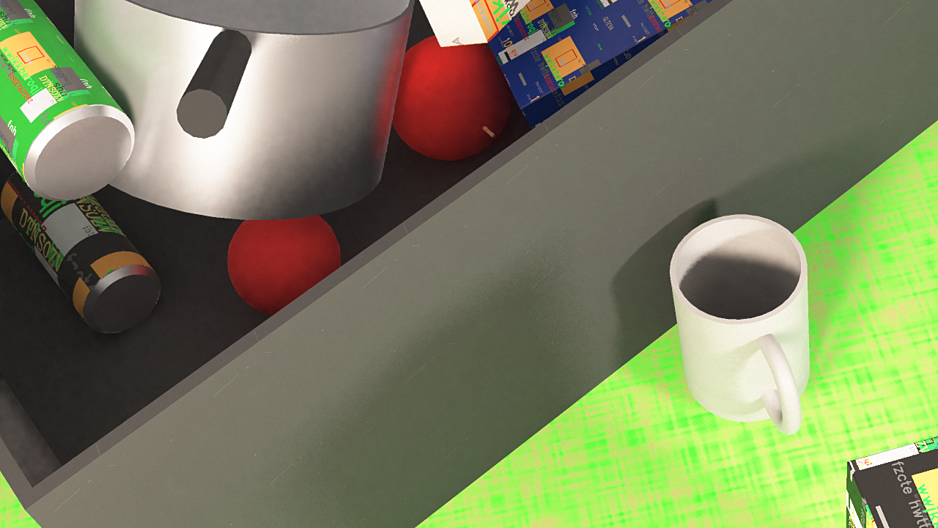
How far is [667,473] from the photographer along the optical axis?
0.829 m

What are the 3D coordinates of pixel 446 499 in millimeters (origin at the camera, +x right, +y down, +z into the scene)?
(-13, 133, 842)

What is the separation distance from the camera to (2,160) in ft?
3.323

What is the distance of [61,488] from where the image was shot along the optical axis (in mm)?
638

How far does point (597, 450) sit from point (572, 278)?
0.116 meters

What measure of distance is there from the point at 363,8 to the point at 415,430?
0.318 meters

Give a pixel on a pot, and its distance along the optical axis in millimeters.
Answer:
(280, 112), 831 millimeters

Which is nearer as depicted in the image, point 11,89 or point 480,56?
point 11,89

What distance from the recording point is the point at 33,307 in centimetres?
98.8

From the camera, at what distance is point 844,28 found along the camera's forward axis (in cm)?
80.5

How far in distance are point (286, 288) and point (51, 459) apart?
0.167 meters

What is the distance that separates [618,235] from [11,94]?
0.339 meters

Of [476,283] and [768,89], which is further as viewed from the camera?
[768,89]

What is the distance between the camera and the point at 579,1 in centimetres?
89.3

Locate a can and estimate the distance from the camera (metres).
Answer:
(84, 256), 0.934 metres

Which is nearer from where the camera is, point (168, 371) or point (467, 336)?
point (467, 336)

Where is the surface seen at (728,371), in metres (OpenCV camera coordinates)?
(0.139, 0.057, 0.798)

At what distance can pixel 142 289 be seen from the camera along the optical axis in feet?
3.086

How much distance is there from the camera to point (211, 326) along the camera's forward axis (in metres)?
0.949
